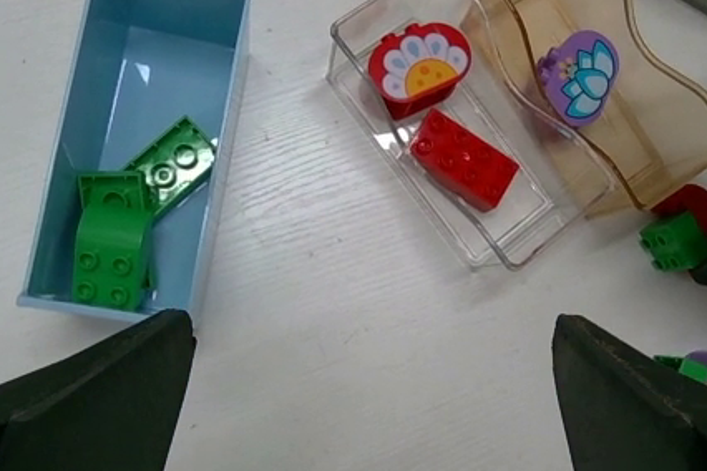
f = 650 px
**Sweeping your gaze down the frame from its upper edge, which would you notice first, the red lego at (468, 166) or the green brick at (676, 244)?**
the red lego

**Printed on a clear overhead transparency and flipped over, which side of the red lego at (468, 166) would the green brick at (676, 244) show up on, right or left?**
left

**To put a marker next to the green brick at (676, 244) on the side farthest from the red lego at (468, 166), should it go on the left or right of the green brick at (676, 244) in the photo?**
right

